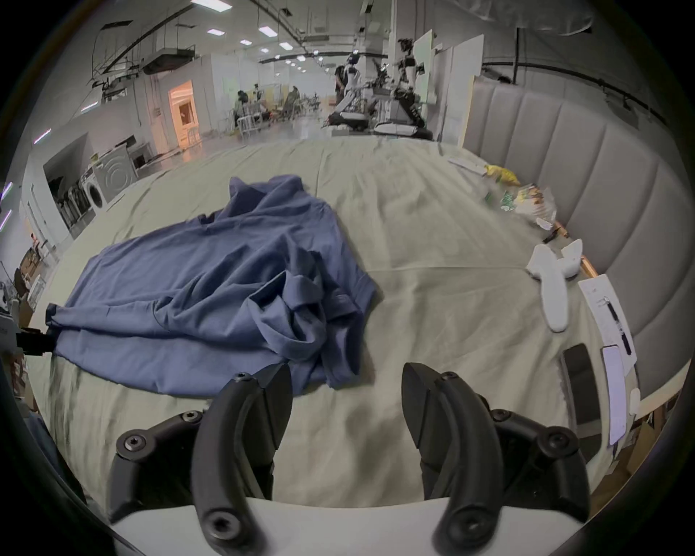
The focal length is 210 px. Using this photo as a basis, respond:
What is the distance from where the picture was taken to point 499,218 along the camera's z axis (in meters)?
0.315

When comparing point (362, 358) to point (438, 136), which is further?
point (438, 136)

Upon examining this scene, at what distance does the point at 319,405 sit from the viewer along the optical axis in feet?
0.446

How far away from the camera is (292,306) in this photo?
0.163 meters

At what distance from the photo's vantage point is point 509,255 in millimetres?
250

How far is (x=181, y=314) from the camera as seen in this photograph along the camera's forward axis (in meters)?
0.165

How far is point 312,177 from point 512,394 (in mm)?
478

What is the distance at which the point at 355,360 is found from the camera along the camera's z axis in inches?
6.29

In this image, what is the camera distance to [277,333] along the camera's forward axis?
0.148 m

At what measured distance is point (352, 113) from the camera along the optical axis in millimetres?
2855

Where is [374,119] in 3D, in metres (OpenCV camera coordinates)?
(0.516, -3.069, 3.198)

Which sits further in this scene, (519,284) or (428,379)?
(519,284)

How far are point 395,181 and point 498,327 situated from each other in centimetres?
33.6

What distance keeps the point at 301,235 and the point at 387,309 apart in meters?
0.144

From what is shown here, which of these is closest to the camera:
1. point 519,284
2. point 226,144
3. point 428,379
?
point 428,379

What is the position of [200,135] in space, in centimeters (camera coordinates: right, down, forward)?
(-458.9, -444.4, 425.3)

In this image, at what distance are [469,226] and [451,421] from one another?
31.6 cm

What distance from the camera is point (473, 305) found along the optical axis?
0.196m

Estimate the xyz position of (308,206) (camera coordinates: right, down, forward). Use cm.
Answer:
(-6.0, -10.9, 29.4)

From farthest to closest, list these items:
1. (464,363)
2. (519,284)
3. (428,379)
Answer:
(519,284), (464,363), (428,379)

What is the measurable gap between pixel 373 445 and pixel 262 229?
0.275 metres

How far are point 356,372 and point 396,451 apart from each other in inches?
2.82

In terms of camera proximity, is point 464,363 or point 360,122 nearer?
point 464,363
